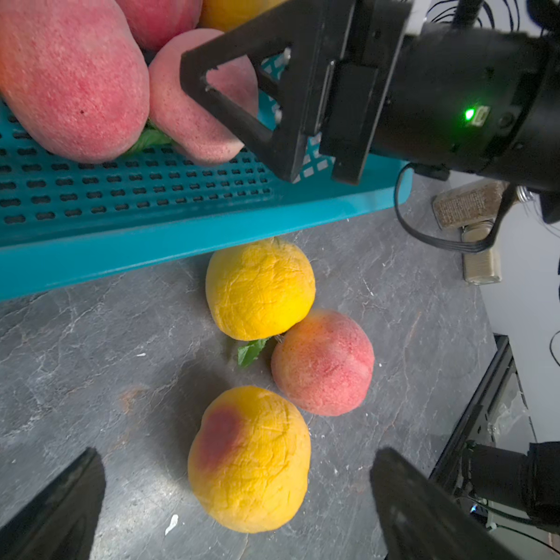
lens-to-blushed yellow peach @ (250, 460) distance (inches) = 7
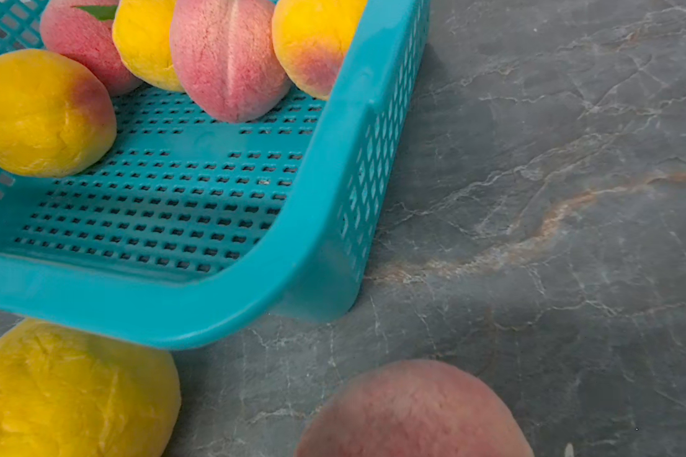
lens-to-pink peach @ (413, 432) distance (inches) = 4
